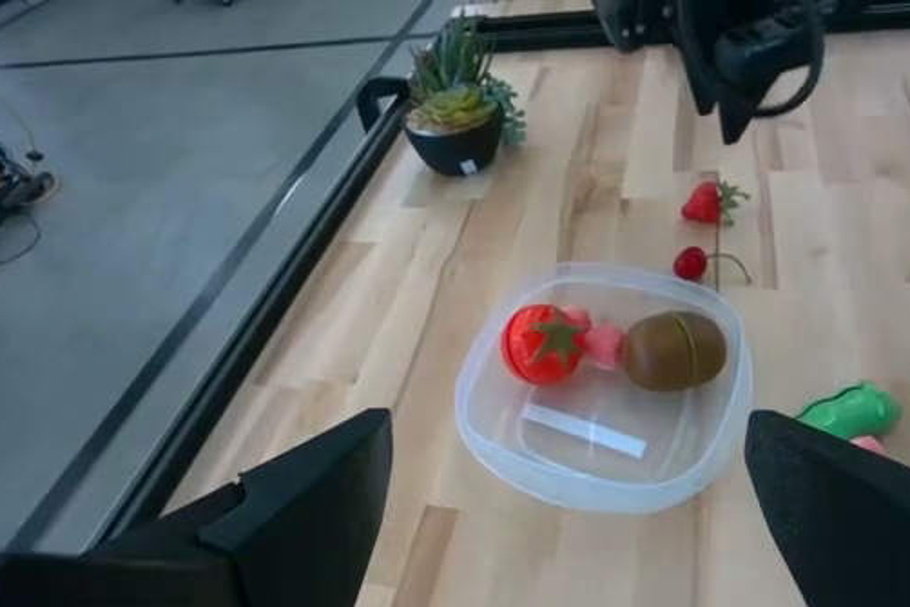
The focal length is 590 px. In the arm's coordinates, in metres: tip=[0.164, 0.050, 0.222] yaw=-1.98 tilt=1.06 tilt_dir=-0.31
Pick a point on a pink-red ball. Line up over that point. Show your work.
Pink-red ball: at (542, 345)
Going straight down, the gripper lands: below the image
Error right in the image ~ -0.028 m
Error up in the image ~ 0.184 m
Image right, in the arm's axes = (cos(yaw), sin(yaw)) = (cos(-1.98), sin(-1.98)) = (-0.398, -0.917)
Image up, in the arm's axes = (-sin(yaw), cos(yaw)) = (0.917, -0.398)
Move = error right * image right + error up * image up = -0.028 * (-0.398, -0.917) + 0.184 * (0.917, -0.398) = (0.180, -0.048) m
Target = tip + move = (0.164, 0.050) + (0.180, -0.048) = (0.344, 0.002) m
Distance to move = sqrt(0.180**2 + (-0.048)**2) = 0.186 m
Lined up to begin with (within 0.02 m)? 0.186 >= 0.02, so no
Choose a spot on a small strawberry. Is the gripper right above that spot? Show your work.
Small strawberry: at (709, 200)
Going straight down, the gripper lands: below the image
Error right in the image ~ 0.113 m
Error up in the image ~ 0.349 m
Image right, in the arm's axes = (cos(yaw), sin(yaw)) = (cos(-1.98), sin(-1.98)) = (-0.398, -0.917)
Image up, in the arm's axes = (-sin(yaw), cos(yaw)) = (0.917, -0.398)
Move = error right * image right + error up * image up = 0.113 * (-0.398, -0.917) + 0.349 * (0.917, -0.398) = (0.275, -0.243) m
Target = tip + move = (0.164, 0.050) + (0.275, -0.243) = (0.439, -0.193) m
Distance to move = sqrt(0.275**2 + (-0.243)**2) = 0.367 m
Lined up (within 0.02 m)? 0.367 >= 0.02, so no
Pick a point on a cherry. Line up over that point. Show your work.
Cherry: at (691, 263)
Going straight down, the gripper lands: below the image
Error right in the image ~ 0.085 m
Error up in the image ~ 0.280 m
Image right, in the arm's axes = (cos(yaw), sin(yaw)) = (cos(-1.98), sin(-1.98)) = (-0.398, -0.917)
Image up, in the arm's axes = (-sin(yaw), cos(yaw)) = (0.917, -0.398)
Move = error right * image right + error up * image up = 0.085 * (-0.398, -0.917) + 0.280 * (0.917, -0.398) = (0.223, -0.189) m
Target = tip + move = (0.164, 0.050) + (0.223, -0.189) = (0.387, -0.139) m
Distance to move = sqrt(0.223**2 + (-0.189)**2) = 0.292 m
Lined up to begin with (within 0.02 m)? 0.292 >= 0.02, so no
